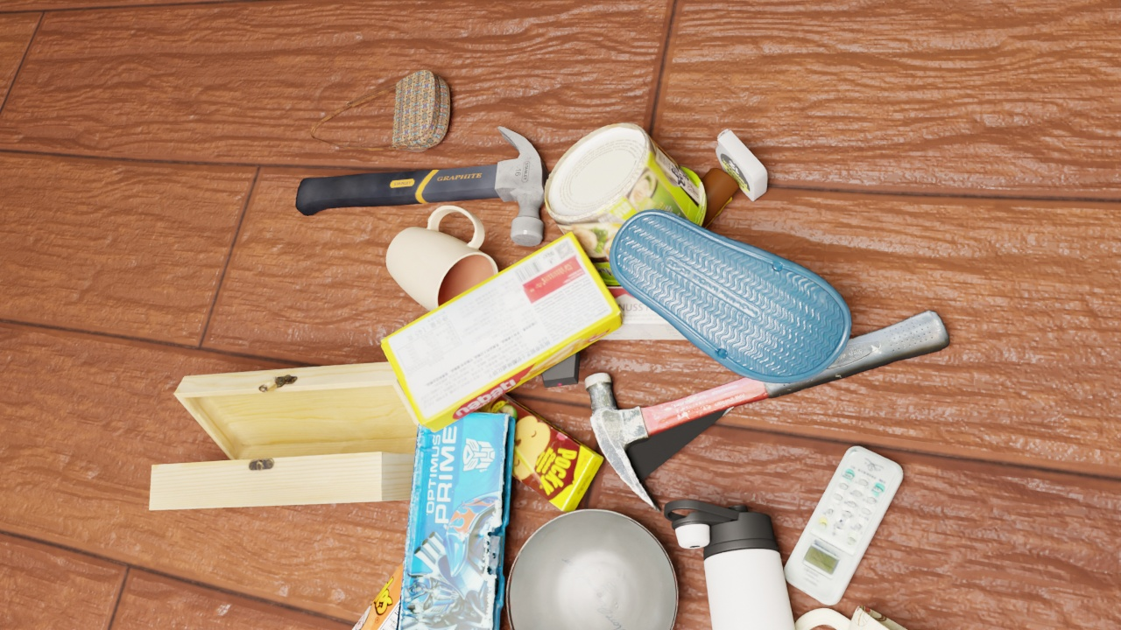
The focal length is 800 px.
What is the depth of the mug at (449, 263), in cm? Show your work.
Endpoints: (390, 276), (482, 223)
True span ≈ 11.1 cm
Span in pixels = sqrt((482 - 390)^2 + (276 - 223)^2) = 106 px
Depth = focal length * true span / span in pixels = 800 * 11.1 / 106 = 83.8 cm
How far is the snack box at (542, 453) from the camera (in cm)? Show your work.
Endpoints: (480, 409), (591, 481)
True span ≈ 12.8 cm
Span in pixels = sqrt((591 - 480)^2 + (481 - 409)^2) = 132 px
Depth = focal length * true span / span in pixels = 800 * 12.8 / 132 = 77.6 cm
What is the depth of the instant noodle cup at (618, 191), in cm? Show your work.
Endpoints: (614, 123), (699, 224)
True span ≈ 12.8 cm
Span in pixels = sqrt((699 - 614)^2 + (224 - 123)^2) = 132 px
Depth = focal length * true span / span in pixels = 800 * 12.8 / 132 = 77.6 cm
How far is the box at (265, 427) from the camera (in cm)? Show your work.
Endpoints: (151, 466), (413, 456)
True span ≈ 26.0 cm
Span in pixels = sqrt((413 - 151)^2 + (466 - 456)^2) = 262 px
Depth = focal length * true span / span in pixels = 800 * 26.0 / 262 = 79.4 cm
